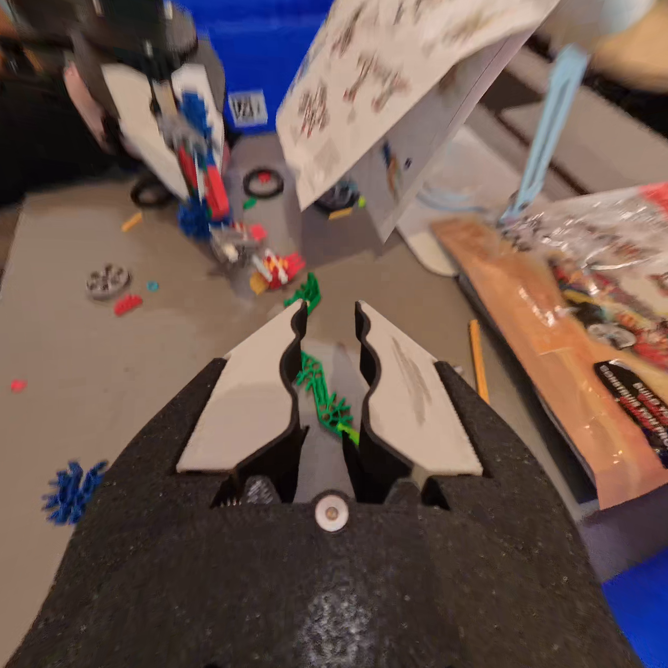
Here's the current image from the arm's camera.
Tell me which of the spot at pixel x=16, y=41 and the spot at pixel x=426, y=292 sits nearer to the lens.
the spot at pixel x=426, y=292
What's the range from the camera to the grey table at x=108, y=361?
22.0 centimeters
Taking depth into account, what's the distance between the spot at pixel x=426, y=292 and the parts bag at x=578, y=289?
12.9 centimeters
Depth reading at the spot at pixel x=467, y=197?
30.0 centimeters
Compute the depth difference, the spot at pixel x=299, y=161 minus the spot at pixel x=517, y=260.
-5.6 centimeters
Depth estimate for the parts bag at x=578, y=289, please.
24.4 centimeters
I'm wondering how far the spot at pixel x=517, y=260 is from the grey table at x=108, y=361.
35.4 centimeters
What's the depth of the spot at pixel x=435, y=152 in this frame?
18.3 centimeters
